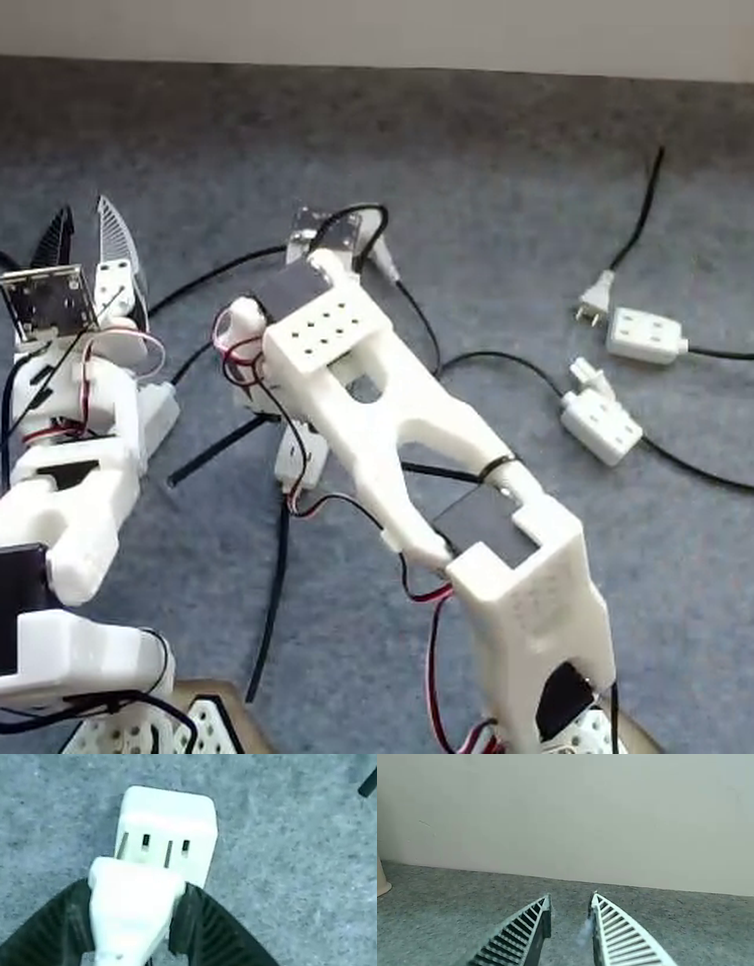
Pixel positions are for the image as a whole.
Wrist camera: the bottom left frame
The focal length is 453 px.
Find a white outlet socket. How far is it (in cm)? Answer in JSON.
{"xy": [168, 828], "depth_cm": 13.2}
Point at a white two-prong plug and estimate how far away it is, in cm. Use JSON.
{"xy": [131, 912], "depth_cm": 11.6}
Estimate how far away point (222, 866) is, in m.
0.16
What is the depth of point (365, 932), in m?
0.17
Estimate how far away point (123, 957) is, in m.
0.11
